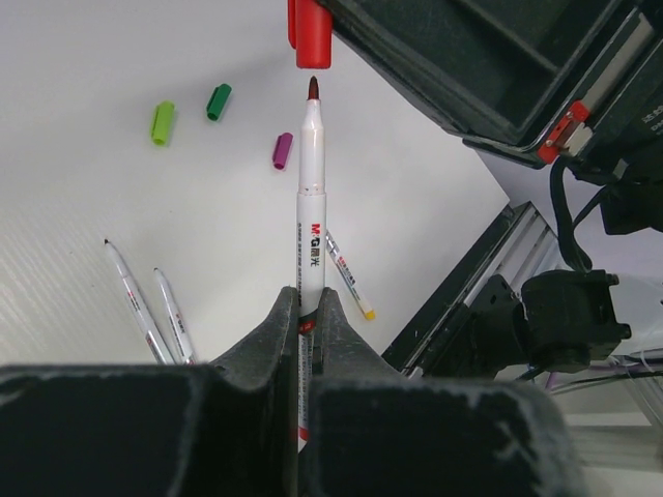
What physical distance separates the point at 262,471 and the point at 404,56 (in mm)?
114

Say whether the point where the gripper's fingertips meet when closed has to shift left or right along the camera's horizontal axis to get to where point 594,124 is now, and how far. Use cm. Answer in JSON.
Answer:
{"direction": "right", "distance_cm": 8.1}

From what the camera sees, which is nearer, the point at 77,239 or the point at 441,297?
the point at 77,239

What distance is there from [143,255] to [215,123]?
0.150 meters

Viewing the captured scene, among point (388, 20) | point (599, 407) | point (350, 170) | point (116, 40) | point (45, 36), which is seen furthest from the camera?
point (599, 407)

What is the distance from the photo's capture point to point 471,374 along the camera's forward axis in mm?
427

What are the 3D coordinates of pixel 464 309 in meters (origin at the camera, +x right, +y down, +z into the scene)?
(0.158, 0.068, 0.476)

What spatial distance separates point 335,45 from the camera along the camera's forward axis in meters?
0.525

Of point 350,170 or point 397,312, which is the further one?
point 350,170

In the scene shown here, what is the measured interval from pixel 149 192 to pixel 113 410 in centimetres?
32.6

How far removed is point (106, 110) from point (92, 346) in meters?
0.192

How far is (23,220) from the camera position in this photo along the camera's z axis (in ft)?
0.895

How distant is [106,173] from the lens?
313 mm

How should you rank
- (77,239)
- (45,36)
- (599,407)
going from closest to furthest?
(77,239), (45,36), (599,407)

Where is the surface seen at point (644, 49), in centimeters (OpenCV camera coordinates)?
(9.5, -6.1, 12.2)

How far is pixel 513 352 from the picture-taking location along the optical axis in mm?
399

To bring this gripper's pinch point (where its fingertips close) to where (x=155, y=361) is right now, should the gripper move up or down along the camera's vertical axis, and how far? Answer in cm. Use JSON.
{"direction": "down", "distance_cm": 5.9}

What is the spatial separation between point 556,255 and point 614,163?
0.538 meters

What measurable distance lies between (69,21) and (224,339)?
29.9 centimetres

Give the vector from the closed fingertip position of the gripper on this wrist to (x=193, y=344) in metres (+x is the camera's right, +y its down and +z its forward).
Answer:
(-0.104, 0.051, 0.154)

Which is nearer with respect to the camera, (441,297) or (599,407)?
(441,297)

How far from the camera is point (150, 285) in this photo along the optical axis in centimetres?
30.1

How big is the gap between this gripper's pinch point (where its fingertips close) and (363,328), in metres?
0.251

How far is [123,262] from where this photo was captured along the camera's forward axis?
29.7cm

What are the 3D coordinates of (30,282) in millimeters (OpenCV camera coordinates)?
(-196, 20, 262)

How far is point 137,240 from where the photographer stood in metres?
0.308

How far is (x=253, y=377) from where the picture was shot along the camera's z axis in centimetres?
7.3
